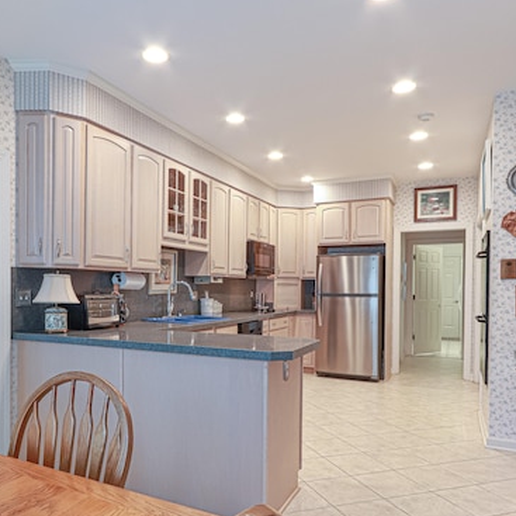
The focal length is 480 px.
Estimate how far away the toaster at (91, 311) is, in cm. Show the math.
Edge pixels: (67, 311), (121, 311)
Physical size ≈ 37.4 cm
Apparent size = 121 - 67 = 54 px
Depth = focal length × physical size / apparent size = 480 × 37.4 / 54 = 332.4 cm
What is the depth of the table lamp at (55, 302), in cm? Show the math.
Edge pixels: (56, 272), (55, 333)
Physical size ≈ 38.0 cm
Apparent size = √((56 - 55)² + (333 - 272)²) = 61 px
Depth = focal length × physical size / apparent size = 480 × 38.0 / 61 = 299.0 cm
